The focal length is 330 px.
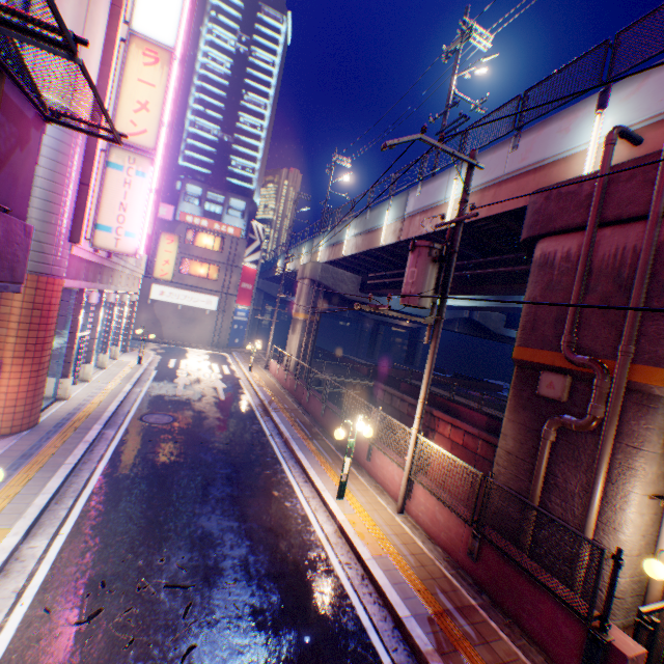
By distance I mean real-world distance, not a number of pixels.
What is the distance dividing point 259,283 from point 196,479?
42.7 metres

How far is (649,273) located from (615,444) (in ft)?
10.9

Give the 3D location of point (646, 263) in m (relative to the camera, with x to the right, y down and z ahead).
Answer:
(5.83, -1.28, 6.15)

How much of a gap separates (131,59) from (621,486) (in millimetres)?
17172

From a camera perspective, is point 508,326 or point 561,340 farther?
point 508,326

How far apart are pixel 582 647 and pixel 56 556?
8684 millimetres

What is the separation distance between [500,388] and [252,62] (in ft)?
224

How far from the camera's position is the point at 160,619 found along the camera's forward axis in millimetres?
5070

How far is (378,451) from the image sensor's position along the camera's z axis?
1090 centimetres

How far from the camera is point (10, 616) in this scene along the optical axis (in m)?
4.69

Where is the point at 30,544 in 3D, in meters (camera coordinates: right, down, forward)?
(-5.41, 3.81, 5.96)

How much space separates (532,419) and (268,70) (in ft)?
243

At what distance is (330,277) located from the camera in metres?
26.1

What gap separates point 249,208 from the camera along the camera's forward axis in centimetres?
6147

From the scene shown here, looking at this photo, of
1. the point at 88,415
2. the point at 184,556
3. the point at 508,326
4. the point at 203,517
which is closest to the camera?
the point at 184,556

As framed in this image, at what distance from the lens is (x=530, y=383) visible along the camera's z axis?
8.12m

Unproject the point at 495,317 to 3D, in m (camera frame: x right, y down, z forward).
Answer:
(16.24, -1.39, 33.00)

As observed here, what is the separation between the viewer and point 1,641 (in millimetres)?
4363

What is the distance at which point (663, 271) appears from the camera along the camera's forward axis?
6.11 meters

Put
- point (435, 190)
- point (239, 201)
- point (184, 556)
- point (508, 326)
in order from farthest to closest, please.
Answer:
point (239, 201), point (508, 326), point (435, 190), point (184, 556)

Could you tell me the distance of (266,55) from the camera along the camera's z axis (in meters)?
60.0

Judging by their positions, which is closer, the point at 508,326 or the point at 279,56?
the point at 508,326

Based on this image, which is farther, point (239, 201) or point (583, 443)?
point (239, 201)
